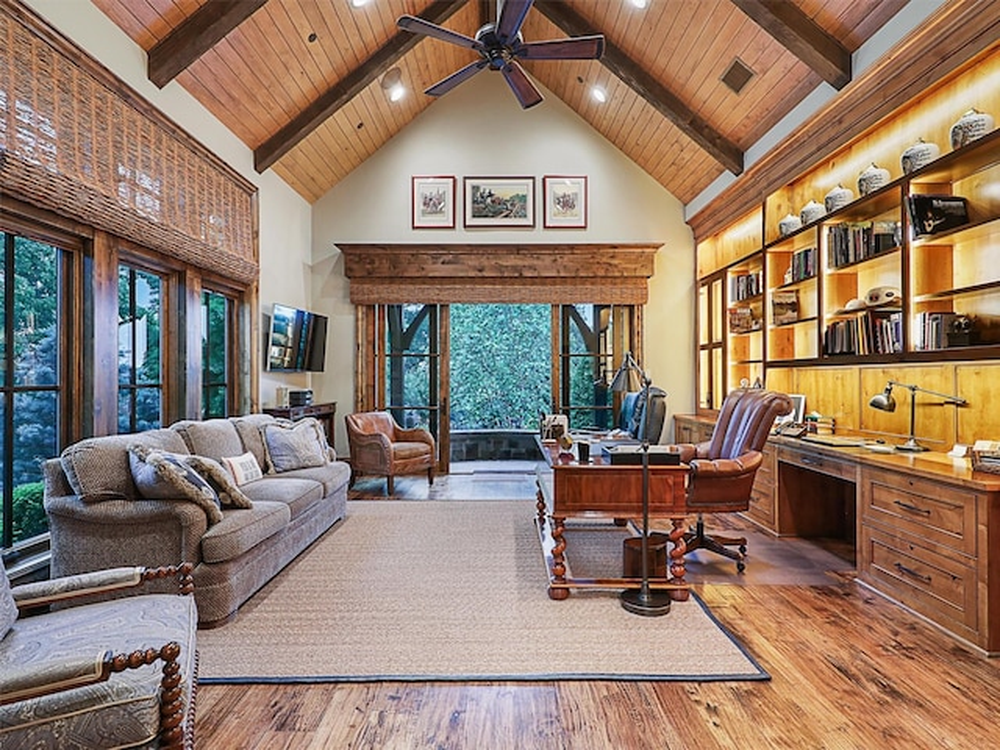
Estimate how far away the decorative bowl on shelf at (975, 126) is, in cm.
305.0
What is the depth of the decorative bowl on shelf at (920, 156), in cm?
340.4
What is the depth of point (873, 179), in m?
3.867
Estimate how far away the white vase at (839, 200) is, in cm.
428.1
